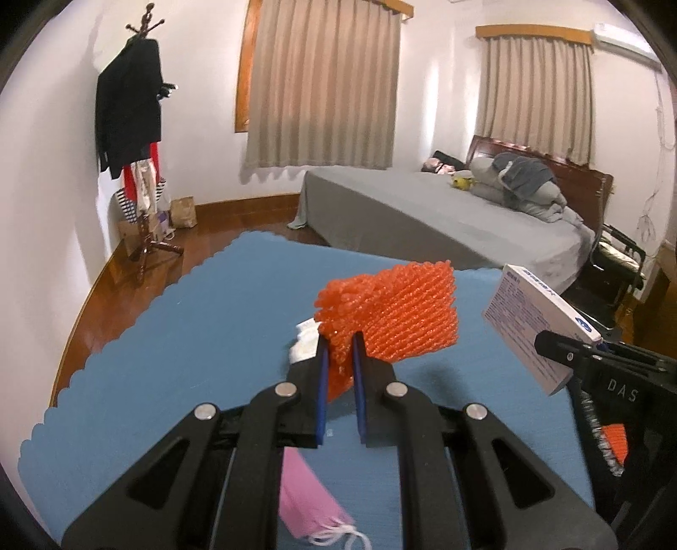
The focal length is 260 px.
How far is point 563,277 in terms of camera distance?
1.08 m

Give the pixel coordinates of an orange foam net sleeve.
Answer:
[393,308]

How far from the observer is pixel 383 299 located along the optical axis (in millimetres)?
132

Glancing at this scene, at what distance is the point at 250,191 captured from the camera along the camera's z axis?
2.24 m

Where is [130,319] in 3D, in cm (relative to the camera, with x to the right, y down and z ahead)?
(-105.8, 21.1, 97.2)

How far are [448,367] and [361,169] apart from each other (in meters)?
1.94

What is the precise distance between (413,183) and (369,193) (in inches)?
18.15

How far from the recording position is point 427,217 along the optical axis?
1014mm

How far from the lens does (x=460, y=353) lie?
0.28 meters

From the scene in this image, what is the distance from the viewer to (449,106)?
8.935 feet

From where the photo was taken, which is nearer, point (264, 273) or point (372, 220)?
point (264, 273)

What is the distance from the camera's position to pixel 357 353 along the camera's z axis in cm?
9.8

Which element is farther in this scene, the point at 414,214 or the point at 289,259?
the point at 414,214

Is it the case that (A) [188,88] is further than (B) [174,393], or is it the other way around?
(A) [188,88]

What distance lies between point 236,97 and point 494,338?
243.3 cm

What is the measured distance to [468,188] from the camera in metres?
1.88

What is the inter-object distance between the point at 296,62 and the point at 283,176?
1.14 meters

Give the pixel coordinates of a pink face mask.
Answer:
(311,503)

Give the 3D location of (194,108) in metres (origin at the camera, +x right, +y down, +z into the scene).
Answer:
(-1.249, -1.434, 1.599)
